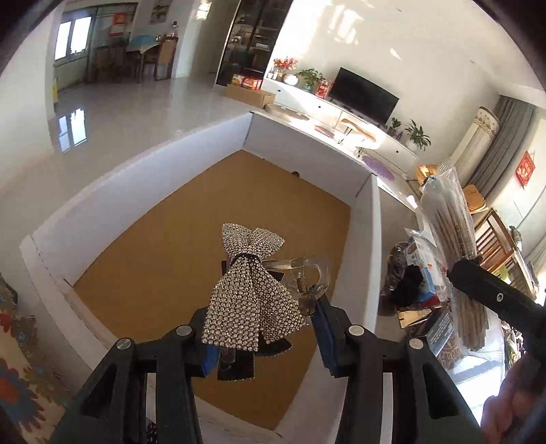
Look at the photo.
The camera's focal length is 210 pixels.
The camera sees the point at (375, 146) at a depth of 2.37 meters.
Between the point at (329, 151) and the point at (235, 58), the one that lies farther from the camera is the point at (235, 58).
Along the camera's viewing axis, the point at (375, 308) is 0.17 meters out.
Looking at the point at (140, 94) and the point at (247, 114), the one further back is the point at (140, 94).
